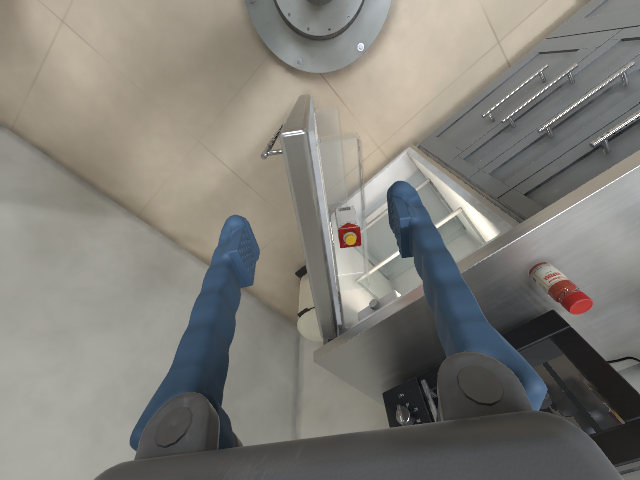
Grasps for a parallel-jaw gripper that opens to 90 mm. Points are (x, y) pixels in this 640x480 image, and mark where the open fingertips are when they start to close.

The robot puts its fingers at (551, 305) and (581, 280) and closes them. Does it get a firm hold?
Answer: Yes

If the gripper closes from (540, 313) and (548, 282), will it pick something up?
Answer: No

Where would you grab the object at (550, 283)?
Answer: [[550, 304], [584, 282]]

